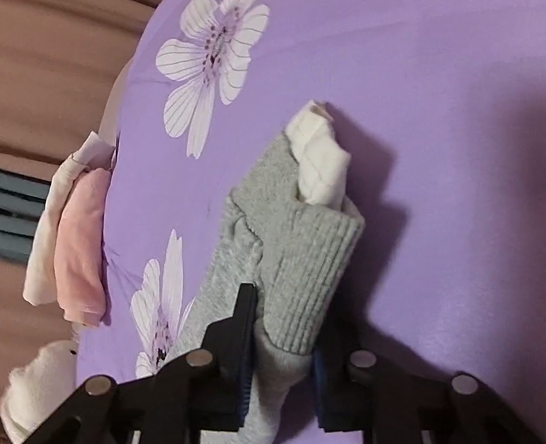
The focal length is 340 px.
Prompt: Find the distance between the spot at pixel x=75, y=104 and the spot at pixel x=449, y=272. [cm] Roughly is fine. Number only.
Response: 128

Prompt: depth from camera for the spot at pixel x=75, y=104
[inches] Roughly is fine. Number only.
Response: 40

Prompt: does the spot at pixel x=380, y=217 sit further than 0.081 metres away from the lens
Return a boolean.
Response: true

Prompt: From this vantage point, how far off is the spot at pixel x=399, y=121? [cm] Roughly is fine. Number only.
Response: 11

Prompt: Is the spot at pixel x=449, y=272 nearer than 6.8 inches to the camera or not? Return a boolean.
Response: true

